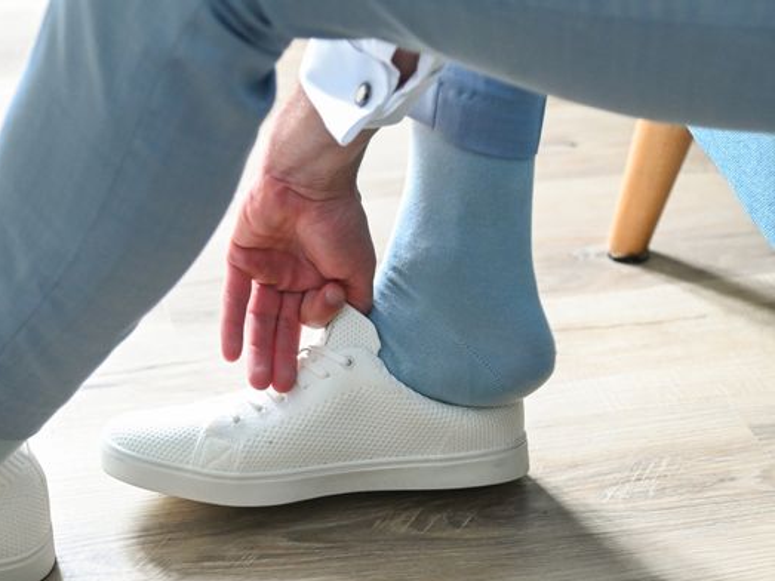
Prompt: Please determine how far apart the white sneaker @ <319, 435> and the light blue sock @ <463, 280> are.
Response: 15 cm

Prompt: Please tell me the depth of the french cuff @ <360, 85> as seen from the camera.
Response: 128 cm

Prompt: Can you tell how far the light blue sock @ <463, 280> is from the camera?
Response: 148 cm

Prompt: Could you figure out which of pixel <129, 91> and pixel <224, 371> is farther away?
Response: pixel <224, 371>

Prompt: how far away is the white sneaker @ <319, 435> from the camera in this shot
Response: 150 cm

